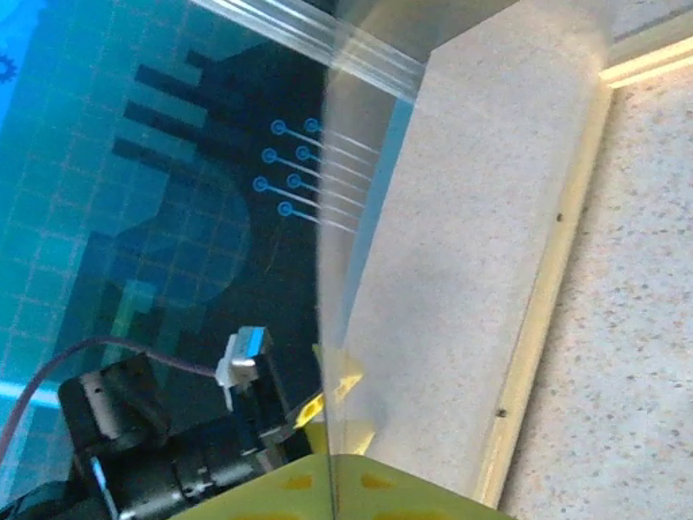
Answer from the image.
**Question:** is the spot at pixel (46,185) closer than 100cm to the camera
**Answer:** yes

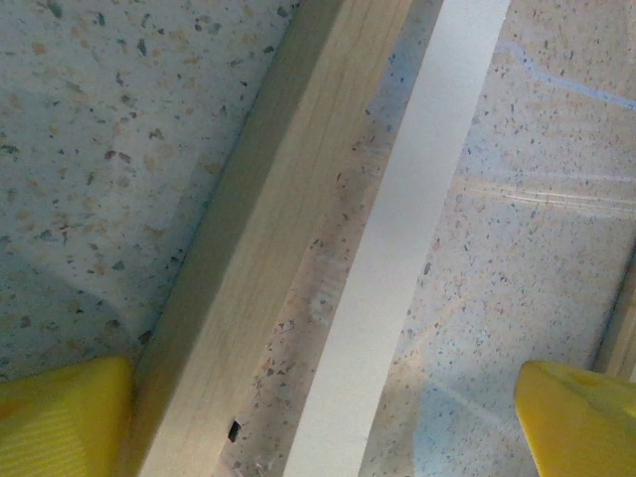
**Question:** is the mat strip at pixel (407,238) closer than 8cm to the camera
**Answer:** no

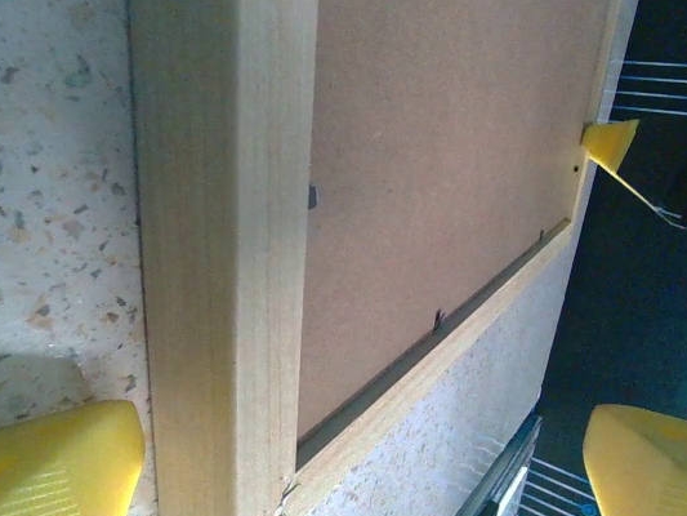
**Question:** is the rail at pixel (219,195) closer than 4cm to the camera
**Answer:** no

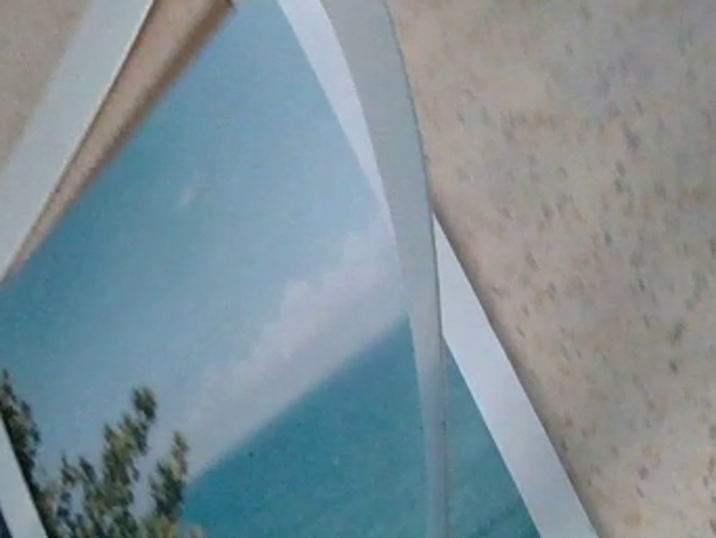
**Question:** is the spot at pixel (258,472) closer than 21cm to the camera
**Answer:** no

